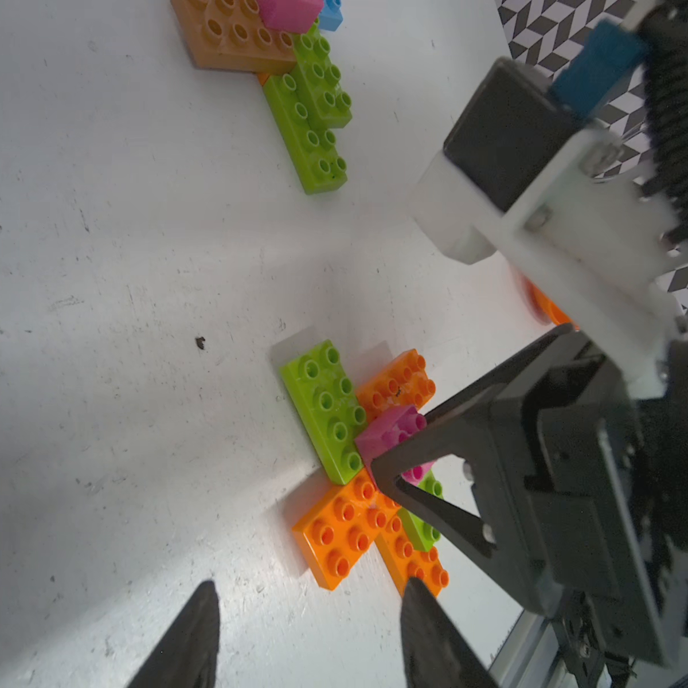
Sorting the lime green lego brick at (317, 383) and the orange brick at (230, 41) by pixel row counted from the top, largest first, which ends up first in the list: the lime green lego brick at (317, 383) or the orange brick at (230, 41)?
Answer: the lime green lego brick
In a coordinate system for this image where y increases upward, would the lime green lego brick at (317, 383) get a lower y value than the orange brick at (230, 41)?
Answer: yes
